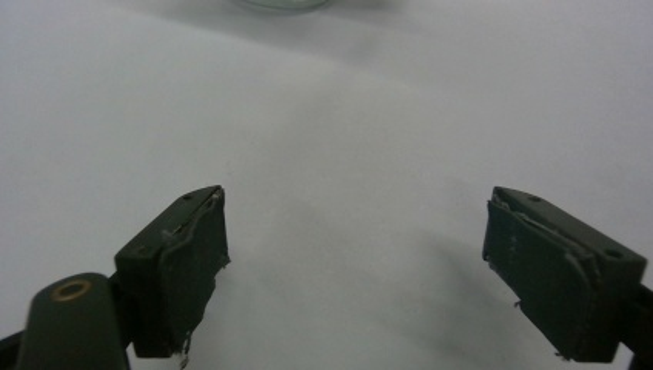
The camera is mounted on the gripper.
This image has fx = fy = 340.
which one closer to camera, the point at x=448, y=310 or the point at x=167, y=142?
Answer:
The point at x=448, y=310 is closer.
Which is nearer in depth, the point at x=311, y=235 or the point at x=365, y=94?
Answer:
The closer one is the point at x=311, y=235.
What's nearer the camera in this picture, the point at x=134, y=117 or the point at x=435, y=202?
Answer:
The point at x=435, y=202.
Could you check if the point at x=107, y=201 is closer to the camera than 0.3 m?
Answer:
yes
